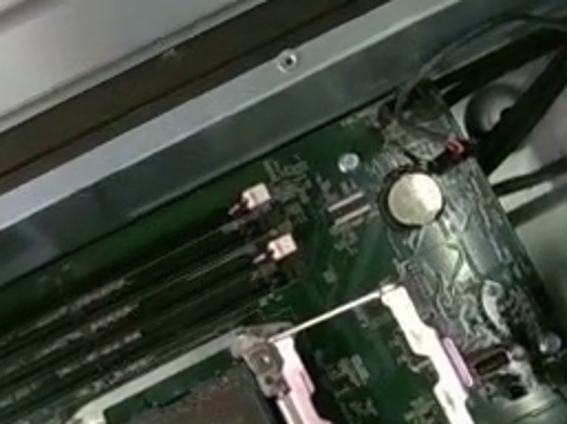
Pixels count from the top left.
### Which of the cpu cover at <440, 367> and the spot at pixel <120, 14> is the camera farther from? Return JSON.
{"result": "spot at pixel <120, 14>"}

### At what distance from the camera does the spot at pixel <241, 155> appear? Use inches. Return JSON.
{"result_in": 13}

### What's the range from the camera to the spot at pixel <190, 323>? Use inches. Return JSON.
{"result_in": 13}

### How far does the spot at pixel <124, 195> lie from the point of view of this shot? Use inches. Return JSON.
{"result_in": 11}

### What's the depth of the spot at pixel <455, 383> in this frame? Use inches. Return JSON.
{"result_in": 11}

